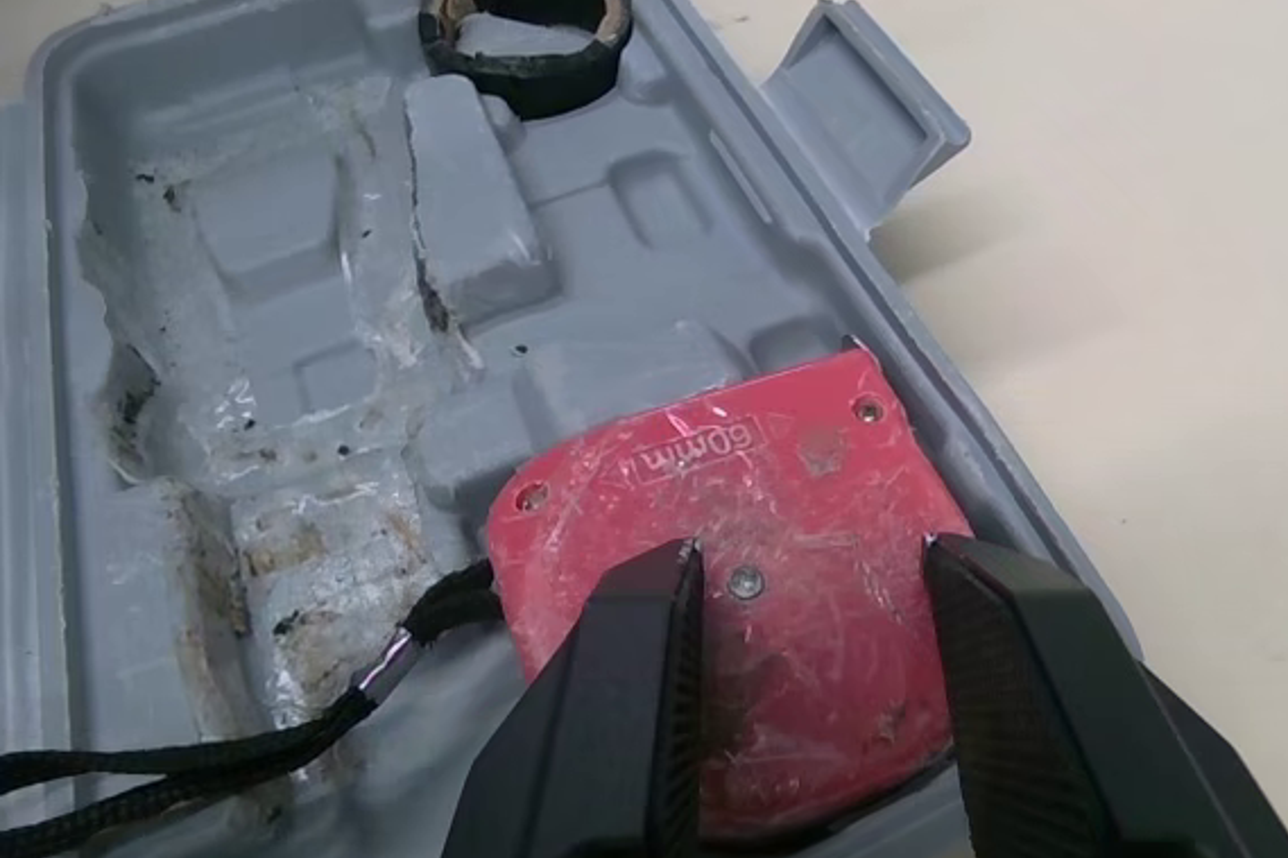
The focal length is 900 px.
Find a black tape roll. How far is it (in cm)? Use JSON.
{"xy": [524, 16], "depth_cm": 19.7}
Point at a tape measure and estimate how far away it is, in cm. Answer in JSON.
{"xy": [745, 596], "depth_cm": 10.5}
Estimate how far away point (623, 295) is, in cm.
15.0
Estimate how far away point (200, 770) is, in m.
0.10
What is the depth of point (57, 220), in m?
0.15
